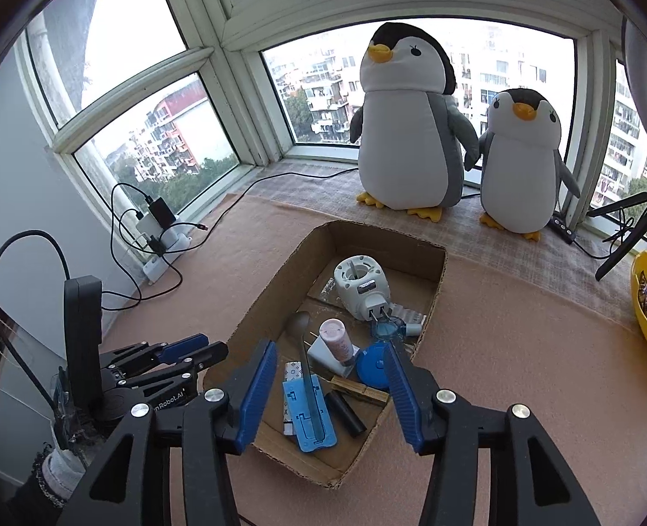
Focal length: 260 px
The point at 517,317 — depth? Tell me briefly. About 24.4 cm.
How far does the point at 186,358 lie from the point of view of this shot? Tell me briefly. Approximately 18.9 cm.
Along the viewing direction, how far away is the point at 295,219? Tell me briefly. Approximately 46.9 cm.
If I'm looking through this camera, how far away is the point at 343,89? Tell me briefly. That's 46.8 cm.
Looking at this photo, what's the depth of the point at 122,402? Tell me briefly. Somewhere near 11.4 cm.
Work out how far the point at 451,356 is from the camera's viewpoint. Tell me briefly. Approximately 24.3 cm.
